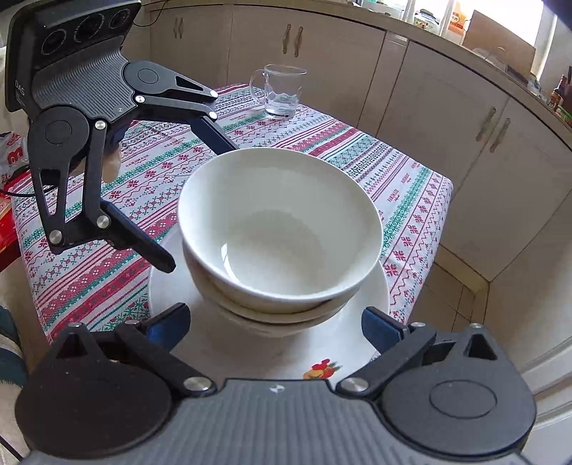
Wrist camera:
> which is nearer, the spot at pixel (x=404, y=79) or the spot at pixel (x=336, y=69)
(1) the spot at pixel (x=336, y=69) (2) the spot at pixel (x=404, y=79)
(2)
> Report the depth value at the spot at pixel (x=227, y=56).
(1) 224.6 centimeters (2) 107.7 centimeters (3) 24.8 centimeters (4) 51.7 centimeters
(2)
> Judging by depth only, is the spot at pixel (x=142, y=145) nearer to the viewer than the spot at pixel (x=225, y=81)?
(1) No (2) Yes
(2)
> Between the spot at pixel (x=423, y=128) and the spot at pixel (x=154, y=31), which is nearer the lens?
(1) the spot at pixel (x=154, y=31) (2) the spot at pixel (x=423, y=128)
(2)
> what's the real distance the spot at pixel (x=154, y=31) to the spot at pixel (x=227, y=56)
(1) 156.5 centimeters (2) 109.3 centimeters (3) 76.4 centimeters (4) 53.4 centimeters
(3)
